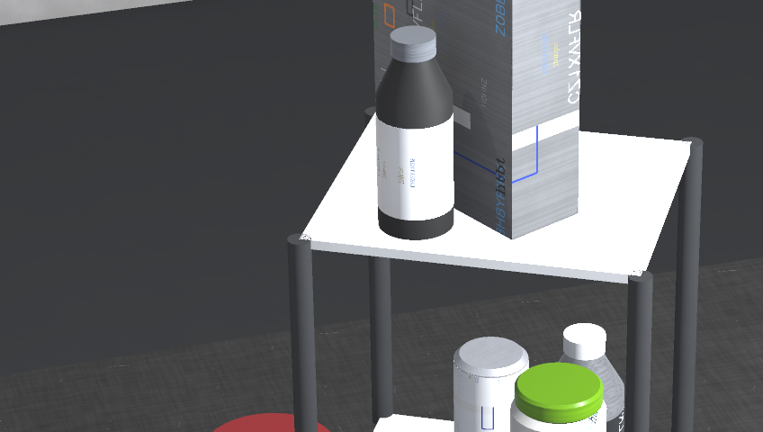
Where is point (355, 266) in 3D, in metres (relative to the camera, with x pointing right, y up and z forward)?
(-0.035, -0.069, 4.028)

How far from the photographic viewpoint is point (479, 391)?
2090 mm

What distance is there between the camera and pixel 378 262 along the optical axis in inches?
87.43

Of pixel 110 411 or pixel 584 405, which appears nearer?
pixel 584 405

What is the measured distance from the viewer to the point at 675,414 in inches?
87.28

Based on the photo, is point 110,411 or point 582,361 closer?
point 582,361

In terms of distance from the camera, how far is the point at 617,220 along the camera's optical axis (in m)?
2.014

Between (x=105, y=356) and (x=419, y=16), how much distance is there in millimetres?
1898

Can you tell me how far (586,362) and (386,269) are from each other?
0.198 m

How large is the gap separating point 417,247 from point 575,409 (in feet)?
0.530

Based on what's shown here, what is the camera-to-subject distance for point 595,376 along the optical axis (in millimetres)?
2065

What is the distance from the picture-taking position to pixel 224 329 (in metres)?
3.884

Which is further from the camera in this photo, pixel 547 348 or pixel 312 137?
pixel 312 137

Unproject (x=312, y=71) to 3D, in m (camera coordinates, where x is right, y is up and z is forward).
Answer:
(-0.106, 0.222, 4.582)

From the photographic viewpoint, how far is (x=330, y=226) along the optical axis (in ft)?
6.610

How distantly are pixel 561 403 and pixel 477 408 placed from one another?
8.4cm

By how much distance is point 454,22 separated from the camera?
1.967 meters
